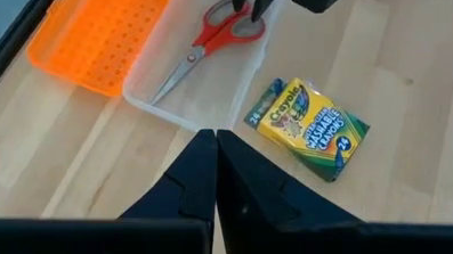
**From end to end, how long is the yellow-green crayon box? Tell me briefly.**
In real life, the yellow-green crayon box is about 11.6 centimeters long.

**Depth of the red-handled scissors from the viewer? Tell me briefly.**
The estimated depth of the red-handled scissors from the camera is 48.0 centimeters.

